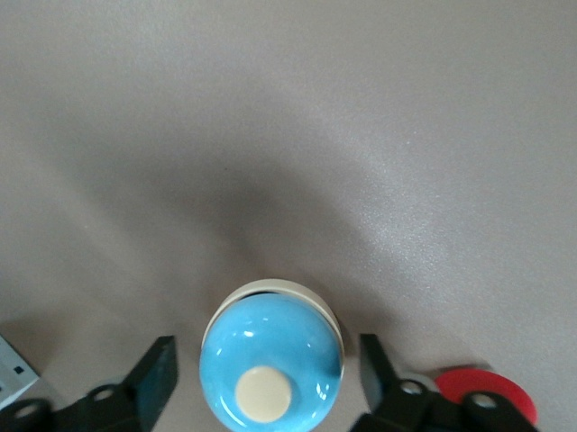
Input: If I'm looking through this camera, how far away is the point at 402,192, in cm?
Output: approximately 15.3 cm
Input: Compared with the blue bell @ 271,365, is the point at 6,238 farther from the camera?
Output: yes
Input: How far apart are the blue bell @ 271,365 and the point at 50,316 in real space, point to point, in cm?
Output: approximately 11.6 cm
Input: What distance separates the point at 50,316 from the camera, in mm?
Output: approximately 164 mm
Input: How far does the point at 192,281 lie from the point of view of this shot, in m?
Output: approximately 0.160 m
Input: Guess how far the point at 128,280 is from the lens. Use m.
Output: approximately 0.161 m
